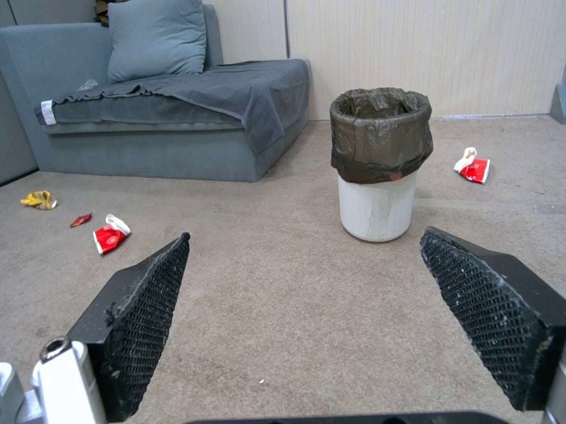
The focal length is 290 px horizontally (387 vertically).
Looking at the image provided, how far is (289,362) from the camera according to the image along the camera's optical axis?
20.48 inches

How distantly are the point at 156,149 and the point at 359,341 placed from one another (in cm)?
105.8

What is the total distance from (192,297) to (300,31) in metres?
1.330

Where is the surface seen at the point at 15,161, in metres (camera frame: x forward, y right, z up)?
(1.428, -1.325, 0.206)

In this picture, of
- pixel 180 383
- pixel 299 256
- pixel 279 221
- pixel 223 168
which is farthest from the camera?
pixel 223 168

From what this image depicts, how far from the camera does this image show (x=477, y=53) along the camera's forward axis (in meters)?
1.368

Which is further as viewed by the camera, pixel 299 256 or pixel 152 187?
pixel 152 187

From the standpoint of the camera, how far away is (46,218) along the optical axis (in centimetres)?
107.2

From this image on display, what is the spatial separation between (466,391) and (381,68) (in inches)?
53.61

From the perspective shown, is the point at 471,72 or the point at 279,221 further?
the point at 471,72

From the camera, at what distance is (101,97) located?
1.214m

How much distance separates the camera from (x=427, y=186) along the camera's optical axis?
95.9cm

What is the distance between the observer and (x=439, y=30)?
138.5 centimetres

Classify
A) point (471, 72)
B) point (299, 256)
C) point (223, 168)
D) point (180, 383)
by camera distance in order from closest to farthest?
point (180, 383), point (299, 256), point (223, 168), point (471, 72)

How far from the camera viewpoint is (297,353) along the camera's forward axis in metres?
0.534

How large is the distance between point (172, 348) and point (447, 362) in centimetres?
50.5

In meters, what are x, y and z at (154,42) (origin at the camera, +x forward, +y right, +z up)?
(1.539, -0.679, 0.701)

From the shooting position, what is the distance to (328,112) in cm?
169.6

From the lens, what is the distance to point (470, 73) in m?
1.401

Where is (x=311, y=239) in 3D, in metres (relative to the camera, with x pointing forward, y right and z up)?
(0.807, 0.084, -0.050)

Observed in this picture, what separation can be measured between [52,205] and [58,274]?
18.96 inches

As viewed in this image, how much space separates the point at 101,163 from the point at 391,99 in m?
1.319

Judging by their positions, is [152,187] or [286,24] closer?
[152,187]
